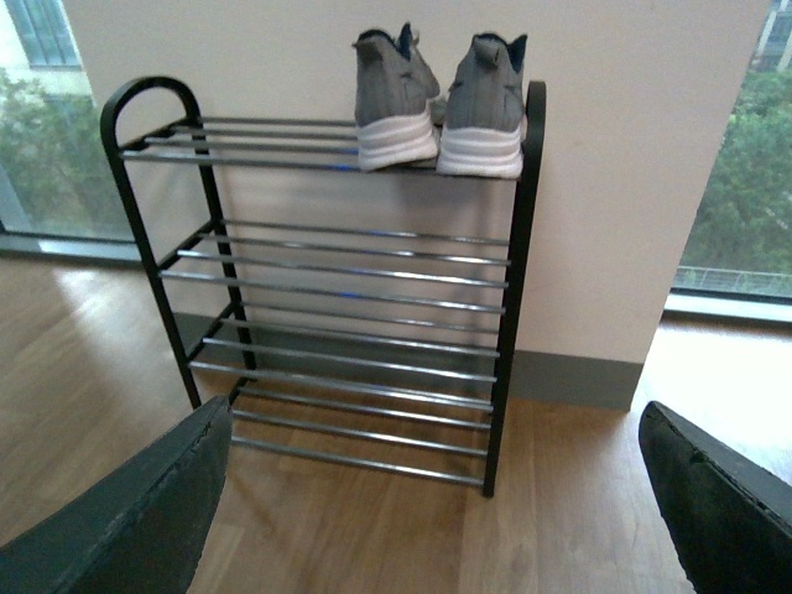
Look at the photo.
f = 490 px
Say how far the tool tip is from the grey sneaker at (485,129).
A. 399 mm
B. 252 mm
A.
